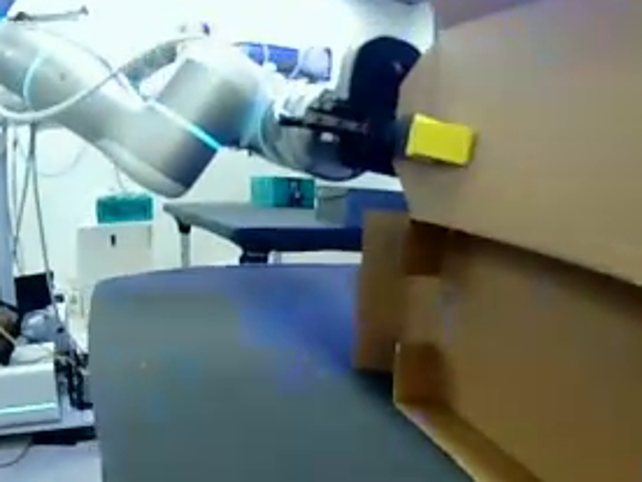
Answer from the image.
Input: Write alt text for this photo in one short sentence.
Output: A silver robot arm reaches toward a brown box-like structure beside a grey table in a lab.
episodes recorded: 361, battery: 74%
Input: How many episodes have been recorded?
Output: 361 episodes have been recorded.
Input: What's the depth to the box seen at (566, 196)? Round it. Spell it out.
Output: twenty-one centimetres
Input: From the camera, how far is the surface at (145, 343)? Round it. Spell it out.
Output: forty-four centimetres
Input: delta depth the surface at (303, 364) vs the surface at (394, 129)? Round it. Spell it out.
Output: seven centimetres
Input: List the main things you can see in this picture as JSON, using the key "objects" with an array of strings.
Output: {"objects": ["robot arm", "black gripper", "yellow block", "brown box-like structure", "grey tables", "teal boxes", "white cabinet", "cables"]}
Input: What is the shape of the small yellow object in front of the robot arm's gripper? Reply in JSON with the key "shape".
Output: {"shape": "rectangular block"}
Input: Tell which is farther away: the surface at (229, 457) or the surface at (24, 5).
Output: the surface at (24, 5)
